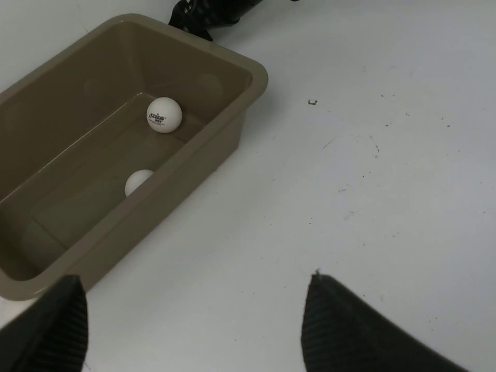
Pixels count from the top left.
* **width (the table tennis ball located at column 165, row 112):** 0.039 metres
